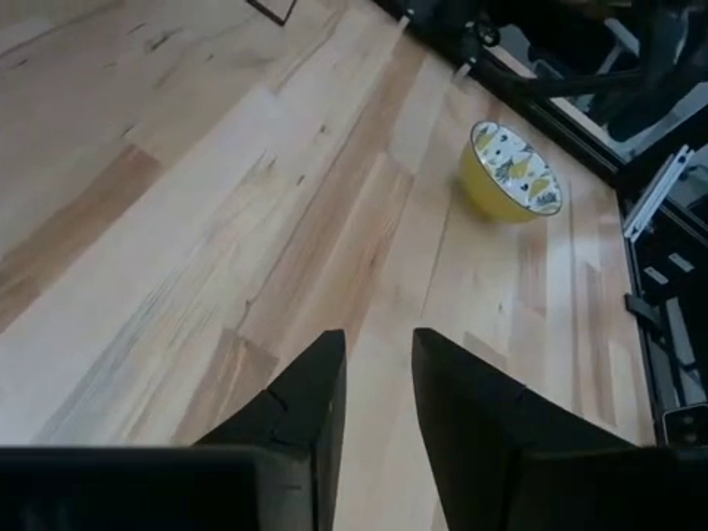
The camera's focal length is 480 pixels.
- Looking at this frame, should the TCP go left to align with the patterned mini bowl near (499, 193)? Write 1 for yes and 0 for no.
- 0
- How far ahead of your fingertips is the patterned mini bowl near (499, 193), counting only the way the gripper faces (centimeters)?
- around 35.1 cm
